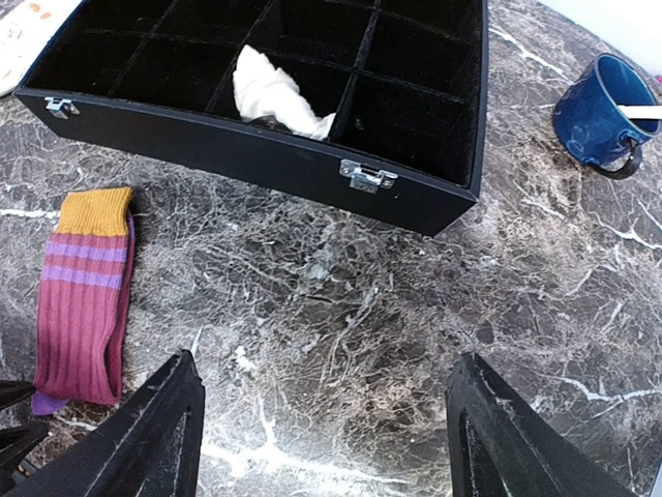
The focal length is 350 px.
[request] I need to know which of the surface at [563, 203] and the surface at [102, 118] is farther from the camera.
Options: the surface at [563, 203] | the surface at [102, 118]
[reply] the surface at [563, 203]
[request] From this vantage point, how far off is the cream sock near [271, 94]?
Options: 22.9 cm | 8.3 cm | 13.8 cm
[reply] 22.9 cm
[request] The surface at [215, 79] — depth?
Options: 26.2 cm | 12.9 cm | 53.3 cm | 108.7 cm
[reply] 26.2 cm
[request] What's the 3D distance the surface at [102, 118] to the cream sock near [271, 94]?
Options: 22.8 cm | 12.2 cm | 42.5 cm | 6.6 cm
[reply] 12.2 cm
